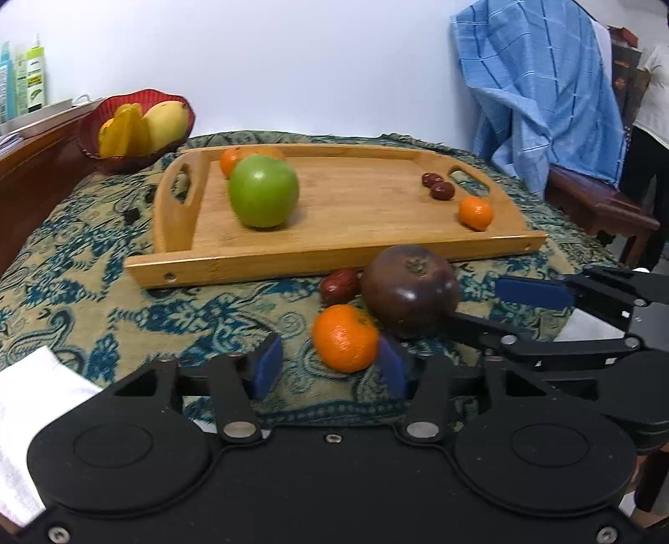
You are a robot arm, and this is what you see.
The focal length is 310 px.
the dark purple fruit vs the green apple nearer = dark purple fruit
estimated width of the green apple (centimetres) = 5.8
the blue checked cloth range from camera (centimetres) = 60.8
further back: the small mandarin or the red date = small mandarin
estimated 3D distance, the dark purple fruit located at [410, 288] to the wooden tray located at [334, 260] (centimetres) = 6.3
